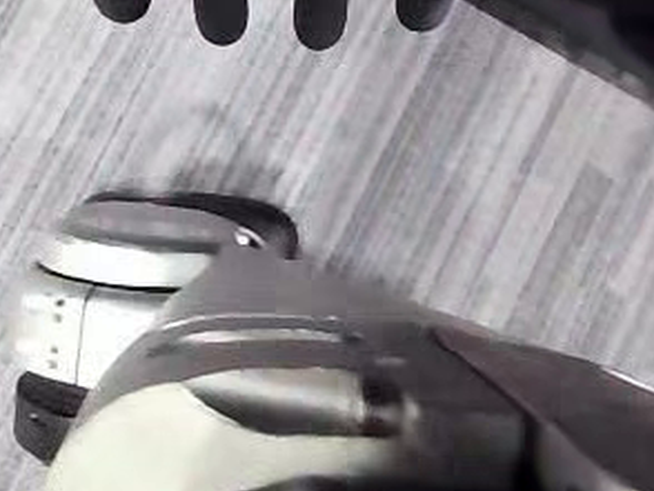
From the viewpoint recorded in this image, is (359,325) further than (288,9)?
No

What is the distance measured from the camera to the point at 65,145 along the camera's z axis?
0.54 m

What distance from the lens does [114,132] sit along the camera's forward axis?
0.55m

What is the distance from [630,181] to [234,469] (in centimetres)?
59.5

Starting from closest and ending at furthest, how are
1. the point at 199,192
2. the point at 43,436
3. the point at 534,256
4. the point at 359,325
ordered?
the point at 359,325 → the point at 43,436 → the point at 199,192 → the point at 534,256

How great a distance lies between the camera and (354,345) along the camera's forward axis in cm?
13.2

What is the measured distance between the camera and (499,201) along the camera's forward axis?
60.1 cm

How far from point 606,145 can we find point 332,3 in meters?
0.52

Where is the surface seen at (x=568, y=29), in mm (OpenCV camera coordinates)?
(214, -192, 594)

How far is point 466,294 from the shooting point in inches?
23.66

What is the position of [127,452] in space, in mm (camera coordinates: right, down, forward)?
(-35, 36, 119)

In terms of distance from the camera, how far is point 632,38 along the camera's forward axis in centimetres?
7.2

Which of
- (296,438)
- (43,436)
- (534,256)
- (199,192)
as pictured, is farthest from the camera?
(534,256)

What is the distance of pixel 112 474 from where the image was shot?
0.12 meters

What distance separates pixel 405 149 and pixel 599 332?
0.24m

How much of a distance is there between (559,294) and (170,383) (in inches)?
21.35

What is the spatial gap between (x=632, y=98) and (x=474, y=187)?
0.17 metres

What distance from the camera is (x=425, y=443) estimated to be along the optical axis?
107mm

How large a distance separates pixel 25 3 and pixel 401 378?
0.54m

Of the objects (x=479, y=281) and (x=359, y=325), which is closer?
(x=359, y=325)

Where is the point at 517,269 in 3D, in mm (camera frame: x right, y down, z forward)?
(168, 20, 607)

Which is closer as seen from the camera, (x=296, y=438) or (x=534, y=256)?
(x=296, y=438)

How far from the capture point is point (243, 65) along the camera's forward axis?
562mm
